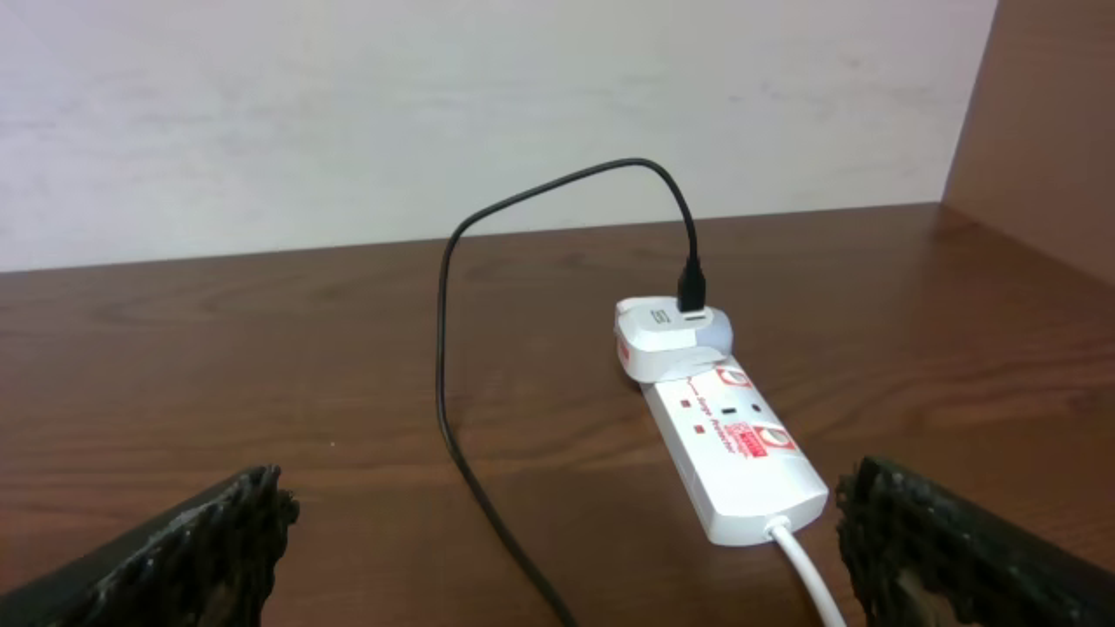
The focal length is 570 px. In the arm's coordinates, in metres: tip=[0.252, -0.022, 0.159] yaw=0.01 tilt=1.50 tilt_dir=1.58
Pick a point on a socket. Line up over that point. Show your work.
Socket: pixel (729, 441)
Spot straight below the gripper: below the picture
Gap right in the picture ≈ 0.087 m
Gap up in the picture ≈ 0.166 m
Picture right, in the arm's axes = (cos(yaw), sin(yaw)) = (cos(0.01), sin(0.01)) = (1.000, 0.010)
Picture up, in the arm's axes = (-sin(yaw), cos(yaw)) = (-0.010, 1.000)
Move = gap right × picture right + gap up × picture up = 0.087 × (1.000, 0.010) + 0.166 × (-0.010, 1.000) = (0.085, 0.167) m
Target = tip + move = (0.252, -0.022) + (0.085, 0.167) = (0.337, 0.145) m
Distance to move = √(0.085² + 0.167²) = 0.187 m
Lined up before moving (within 0.02 m)? 0.187 ≥ 0.02, so no
